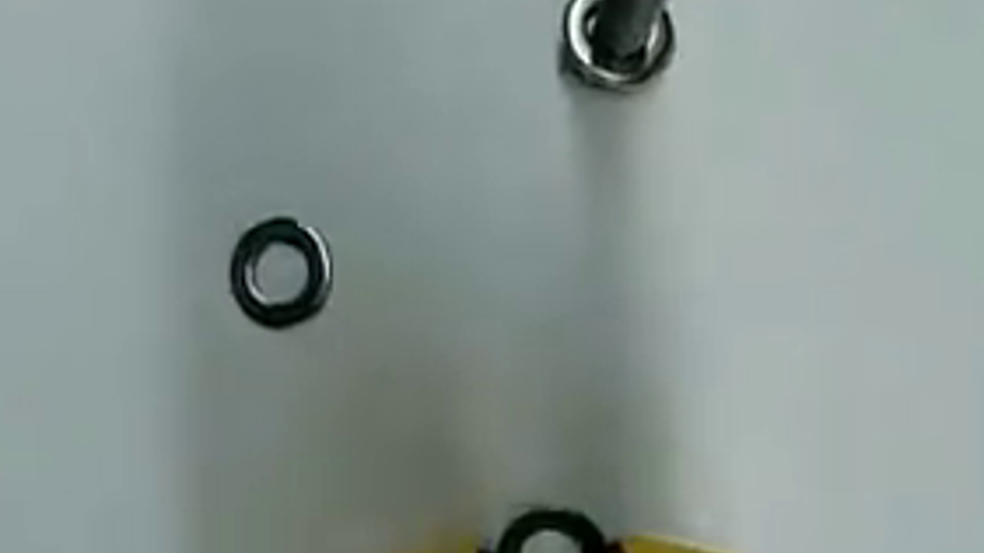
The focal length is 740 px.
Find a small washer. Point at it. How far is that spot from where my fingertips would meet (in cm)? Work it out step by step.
Where the fingertips would meet: pixel (567, 525), depth ≈ 12.8 cm
Small washer: pixel (274, 313), depth ≈ 12.6 cm
Forward = object depth − fingertip depth = 12.6 − 12.8 = -0.2 cm
Right of the fingertips ≈ -5.2 cm
Down from the fingertips ≈ -3.9 cm
Total distance = √(forward² + right² + down²) = √((-0.2)² + (-5.2)² + (-3.9)²) = 6.5 cm
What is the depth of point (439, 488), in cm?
12.3
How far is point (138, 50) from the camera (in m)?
0.134
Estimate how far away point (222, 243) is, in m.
0.128
